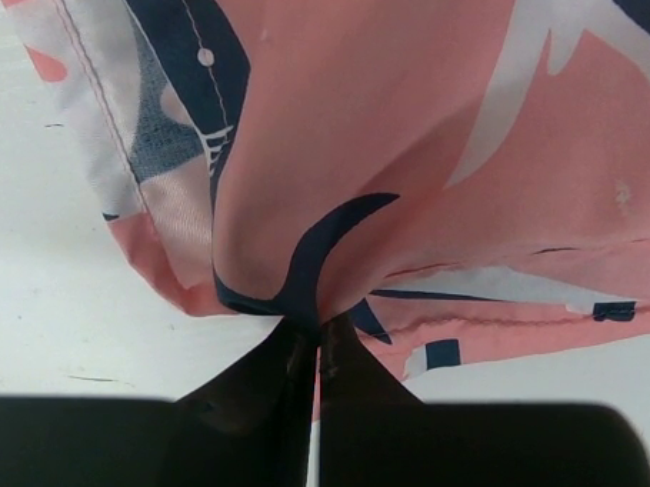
* **Euclidean the shorts @ column 457, row 104–point column 490, row 103:** 0.7 cm.
* **real distance point column 476, row 162 to point column 360, row 192:** 2.8 cm.
* **the shorts @ column 457, row 104 depth value:** 12.0 cm.
* **point column 315, row 59 distance from viewpoint:** 10.7 cm.
* **camera depth of point column 360, row 192:** 12.9 cm.
* **depth of point column 95, row 130:** 11.9 cm.
* **estimated depth of point column 490, row 103:** 12.0 cm.
* **point column 12, row 159 distance from viewpoint:** 12.6 cm.
